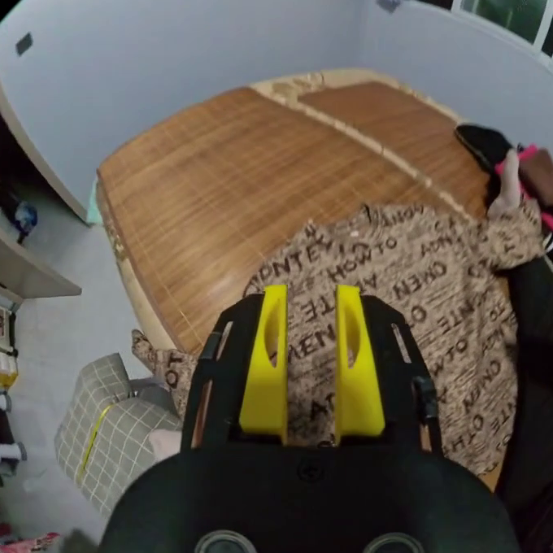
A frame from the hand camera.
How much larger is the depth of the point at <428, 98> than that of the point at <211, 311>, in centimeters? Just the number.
49.8
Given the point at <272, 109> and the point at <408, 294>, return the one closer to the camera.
point at <408, 294>
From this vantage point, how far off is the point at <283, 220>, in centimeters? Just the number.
58.9
